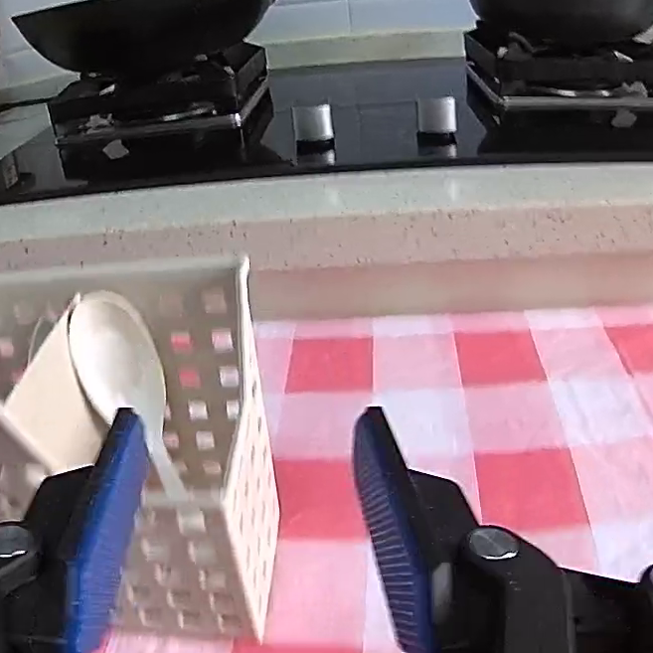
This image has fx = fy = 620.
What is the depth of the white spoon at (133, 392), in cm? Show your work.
Actual size: about 3.1 cm
Opposite edges: (93, 406), (164, 382)
Size in the image = sqrt((164 - 93)^2 + (406 - 382)^2) = 75 px
Depth = focal length * actual size / size in the image = 620 * 3.1 / 75 = 25.6 cm
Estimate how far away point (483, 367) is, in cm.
36.9
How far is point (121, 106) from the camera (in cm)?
61.4
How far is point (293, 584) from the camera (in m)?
0.257
